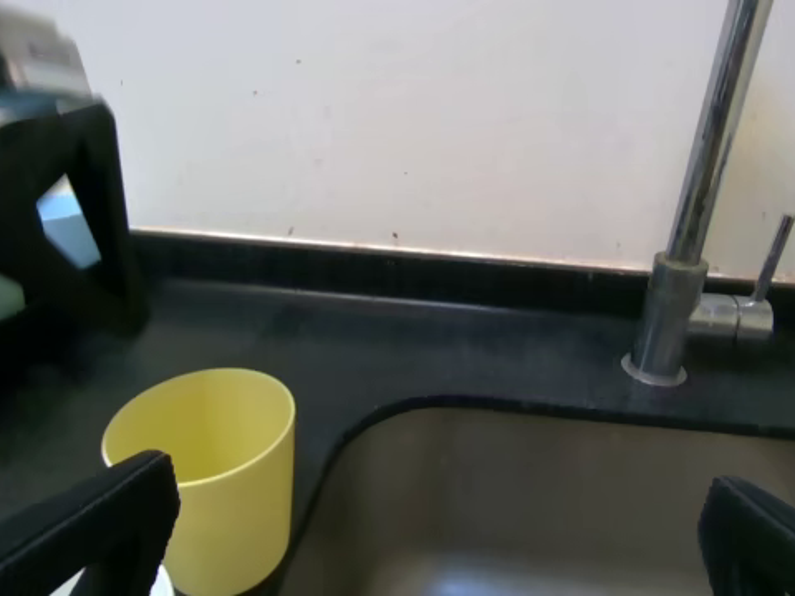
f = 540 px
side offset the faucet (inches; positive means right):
7
